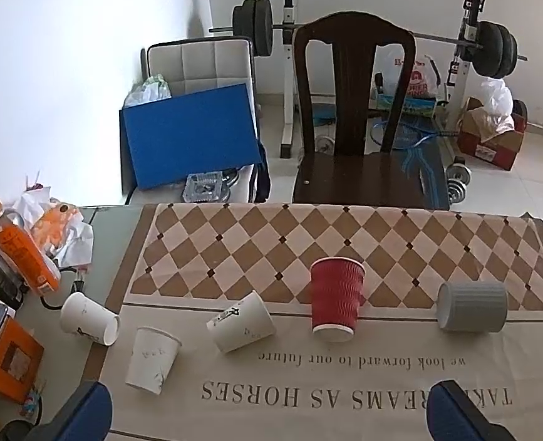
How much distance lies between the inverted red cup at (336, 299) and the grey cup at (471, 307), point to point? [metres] roughly 0.216 metres
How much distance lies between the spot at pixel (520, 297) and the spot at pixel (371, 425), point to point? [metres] roughly 0.387 metres
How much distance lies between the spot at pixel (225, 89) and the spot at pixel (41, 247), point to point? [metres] roughly 0.838 metres
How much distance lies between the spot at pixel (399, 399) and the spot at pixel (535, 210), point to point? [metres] roughly 1.869 metres
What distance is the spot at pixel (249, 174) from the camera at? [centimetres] The camera is 136.2 centimetres from the spot at pixel (249, 174).
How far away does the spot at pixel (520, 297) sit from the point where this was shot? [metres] Around 0.611 metres.
